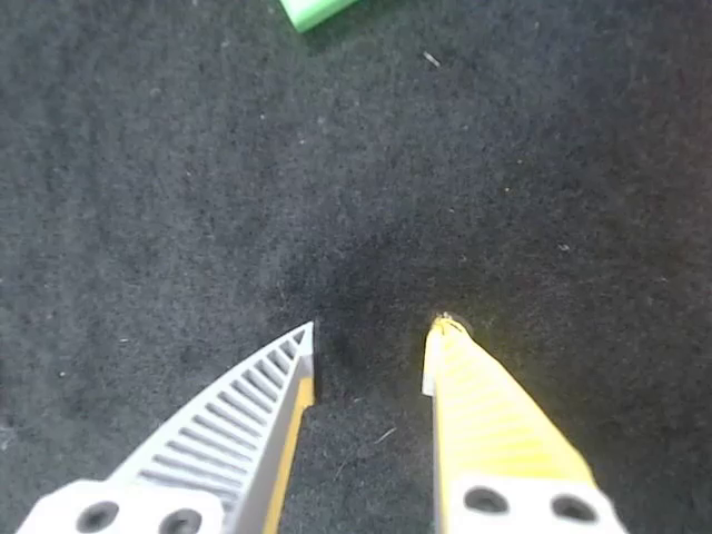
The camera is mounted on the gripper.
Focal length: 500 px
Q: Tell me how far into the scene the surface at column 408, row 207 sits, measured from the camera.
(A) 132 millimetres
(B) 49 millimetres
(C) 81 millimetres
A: (A) 132 millimetres
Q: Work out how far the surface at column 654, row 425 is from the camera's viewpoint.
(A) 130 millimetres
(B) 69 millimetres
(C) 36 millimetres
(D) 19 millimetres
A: (A) 130 millimetres
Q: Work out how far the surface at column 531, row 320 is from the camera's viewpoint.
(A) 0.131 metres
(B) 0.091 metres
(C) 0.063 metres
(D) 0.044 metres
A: (A) 0.131 metres
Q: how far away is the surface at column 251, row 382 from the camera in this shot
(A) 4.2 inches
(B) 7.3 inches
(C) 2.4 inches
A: (A) 4.2 inches
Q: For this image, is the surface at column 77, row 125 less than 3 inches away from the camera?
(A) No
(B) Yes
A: (A) No
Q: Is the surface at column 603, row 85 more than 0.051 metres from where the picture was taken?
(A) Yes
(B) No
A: (A) Yes
